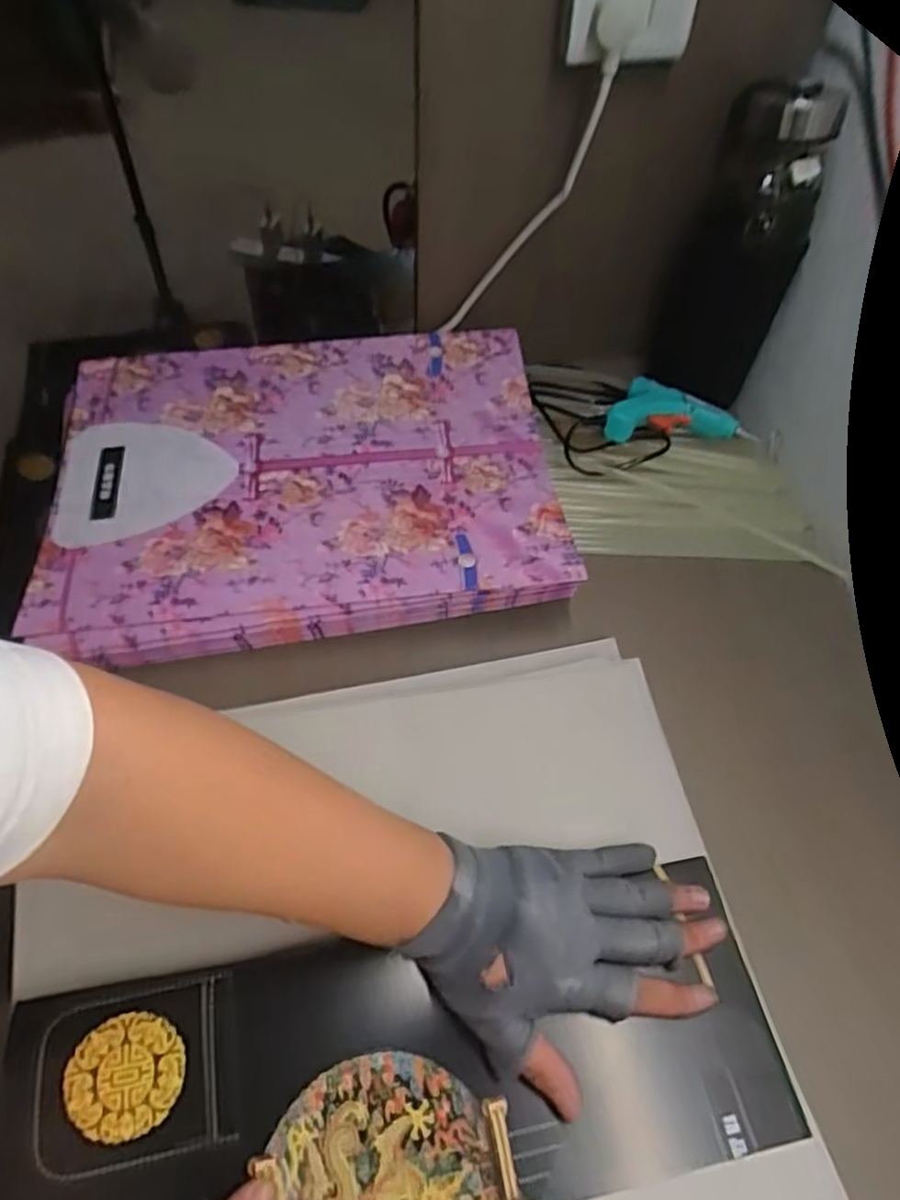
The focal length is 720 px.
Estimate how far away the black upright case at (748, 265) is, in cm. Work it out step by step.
Endpoints: (806, 81), (694, 396)
Actual size ≈ 27.4 cm
Size in the image = sqrt((806 - 694)^2 + (396 - 81)^2) = 334 px
Distance = focal length * actual size / size in the image = 720 * 27.4 / 334 = 59.1 cm
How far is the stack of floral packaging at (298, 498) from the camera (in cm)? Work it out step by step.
Endpoints: (14, 634), (578, 552)
Actual size ≈ 46.5 cm
Size in the image = sqrt((578 - 14)^2 + (634 - 552)^2) = 570 px
Distance = focal length * actual size / size in the image = 720 * 46.5 / 570 = 58.7 cm
